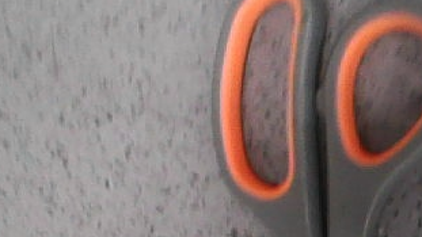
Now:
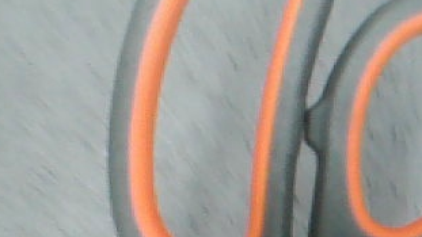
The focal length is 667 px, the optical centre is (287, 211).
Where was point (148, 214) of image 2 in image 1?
moved
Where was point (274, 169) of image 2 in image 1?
moved
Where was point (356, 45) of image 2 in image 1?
moved
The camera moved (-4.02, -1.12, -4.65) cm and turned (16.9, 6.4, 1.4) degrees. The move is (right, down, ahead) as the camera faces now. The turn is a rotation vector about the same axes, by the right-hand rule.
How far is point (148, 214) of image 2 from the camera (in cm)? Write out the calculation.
In image 1: it moved, so can't triangulate
Depth ≈ 11.6 cm
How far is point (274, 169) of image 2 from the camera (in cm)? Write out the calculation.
In image 1: it moved, so can't triangulate
Depth ≈ 10.9 cm
